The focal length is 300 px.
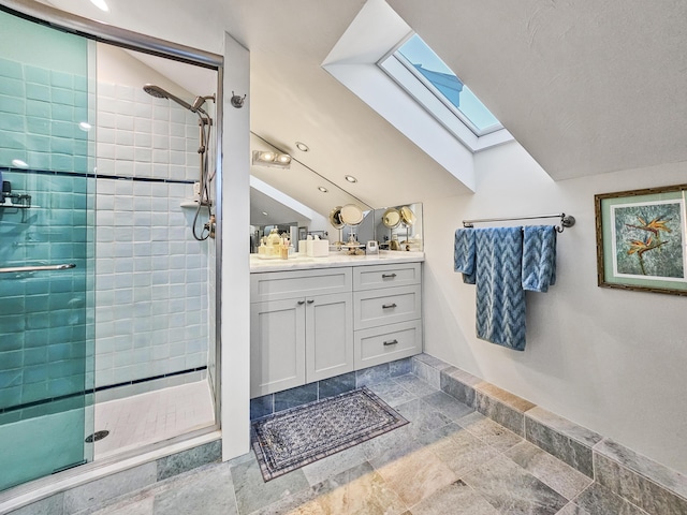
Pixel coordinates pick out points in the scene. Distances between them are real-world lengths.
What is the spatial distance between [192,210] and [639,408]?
9.19 feet

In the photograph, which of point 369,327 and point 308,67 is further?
point 369,327

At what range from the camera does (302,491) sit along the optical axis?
1290 mm

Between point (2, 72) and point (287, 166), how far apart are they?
1.61 m

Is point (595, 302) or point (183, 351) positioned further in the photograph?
point (183, 351)

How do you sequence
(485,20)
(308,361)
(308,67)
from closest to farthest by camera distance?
(485,20) < (308,67) < (308,361)

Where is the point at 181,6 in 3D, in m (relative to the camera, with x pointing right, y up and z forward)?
(-0.83, 1.29, 1.52)

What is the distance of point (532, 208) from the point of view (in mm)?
1717

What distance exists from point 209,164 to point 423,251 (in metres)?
1.76

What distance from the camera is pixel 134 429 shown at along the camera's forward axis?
1.61 metres

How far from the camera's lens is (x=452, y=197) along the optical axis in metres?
2.22

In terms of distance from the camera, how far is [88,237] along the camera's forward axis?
1.62 metres

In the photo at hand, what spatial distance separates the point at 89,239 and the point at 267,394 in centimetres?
134

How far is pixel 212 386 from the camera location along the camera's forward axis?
2.05 metres

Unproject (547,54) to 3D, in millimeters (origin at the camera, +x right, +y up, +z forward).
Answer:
(755, 751, 1093)

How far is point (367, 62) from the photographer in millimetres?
1673

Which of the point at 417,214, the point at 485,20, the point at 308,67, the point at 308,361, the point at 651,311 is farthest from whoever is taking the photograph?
the point at 417,214

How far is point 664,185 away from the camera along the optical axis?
4.04 feet

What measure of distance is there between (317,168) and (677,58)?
210 centimetres

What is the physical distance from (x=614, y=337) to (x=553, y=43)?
131 cm

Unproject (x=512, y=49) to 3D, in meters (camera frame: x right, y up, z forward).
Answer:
(0.65, 0.79, 1.13)

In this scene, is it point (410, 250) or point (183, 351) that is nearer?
point (183, 351)

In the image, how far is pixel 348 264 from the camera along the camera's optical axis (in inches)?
81.4
